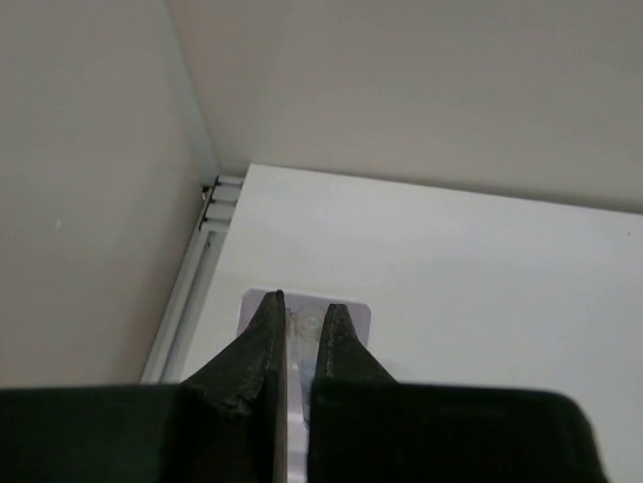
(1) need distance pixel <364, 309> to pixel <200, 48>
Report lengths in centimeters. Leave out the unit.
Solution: 32.6
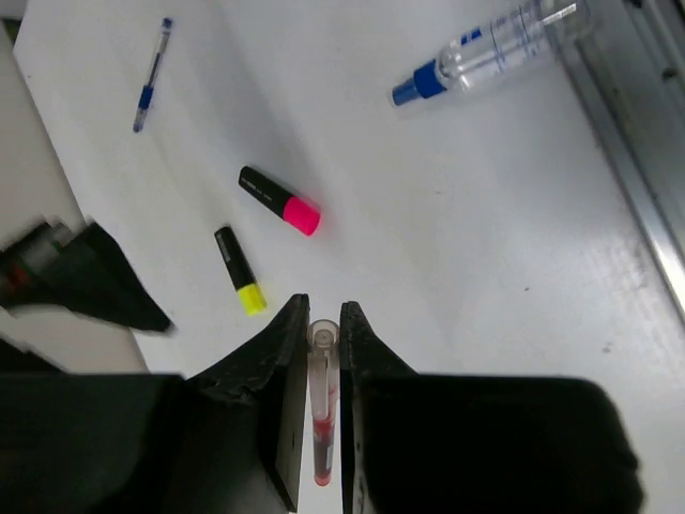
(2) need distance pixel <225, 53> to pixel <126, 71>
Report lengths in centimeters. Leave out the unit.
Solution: 18.7
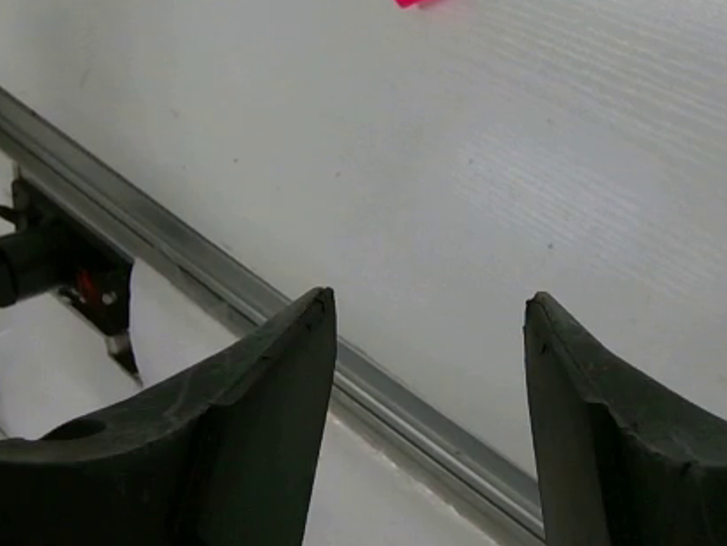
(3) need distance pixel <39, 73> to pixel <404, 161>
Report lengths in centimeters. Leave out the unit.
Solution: 42.3
